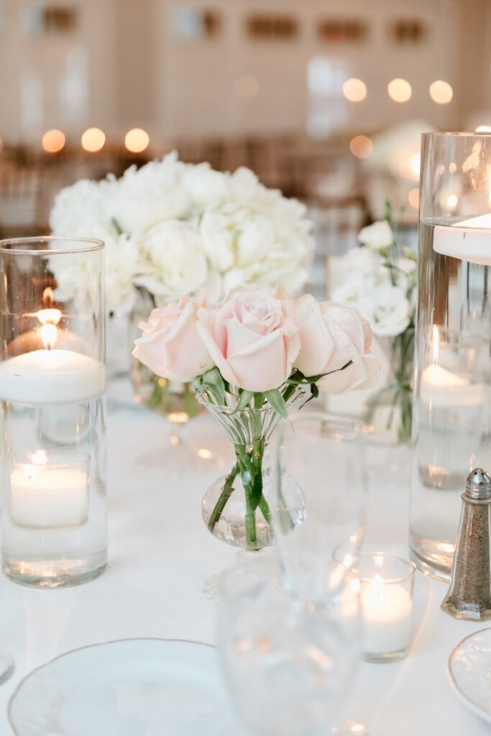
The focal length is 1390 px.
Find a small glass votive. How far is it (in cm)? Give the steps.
Location: (386, 605)
Endpoints: (385, 552), (386, 661)
Apparent size = √((386 - 385)² + (661 - 552)²) = 109 px
Real size ≈ 7.5 cm
Distance from the camera = focal length · real size / apparent size = 1390 · 7.5 / 109 = 95.6 cm
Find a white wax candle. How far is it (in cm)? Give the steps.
Location: (49, 495)
Endpoints: (10, 494), (88, 497)
Apparent size = √((88 - 10)² + (497 - 494)²) = 78 px
Real size ≈ 6.0 cm
Distance from the camera = focal length · real size / apparent size = 1390 · 6.0 / 78 = 106.9 cm
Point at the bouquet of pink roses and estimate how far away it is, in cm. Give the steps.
Location: (257, 375)
Endpoints: (217, 534), (277, 289)
Apparent size = √((277 - 217)² + (534 - 289)²) = 252 px
Real size ≈ 17.9 cm
Distance from the camera = focal length · real size / apparent size = 1390 · 17.9 / 252 = 98.7 cm
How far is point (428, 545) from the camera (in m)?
1.106
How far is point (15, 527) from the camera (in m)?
1.068
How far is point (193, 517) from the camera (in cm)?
121.2
